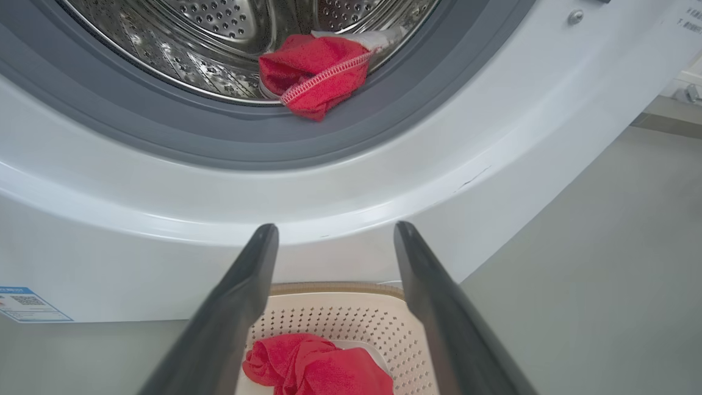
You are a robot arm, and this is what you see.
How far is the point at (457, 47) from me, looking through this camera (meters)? 0.204 m.
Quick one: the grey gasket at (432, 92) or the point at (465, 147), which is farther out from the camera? The point at (465, 147).
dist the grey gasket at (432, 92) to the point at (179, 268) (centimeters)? 30.0 cm.
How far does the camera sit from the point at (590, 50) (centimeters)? 20.5 cm.
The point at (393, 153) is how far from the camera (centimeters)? 26.8 cm.
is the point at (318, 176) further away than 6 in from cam Yes.
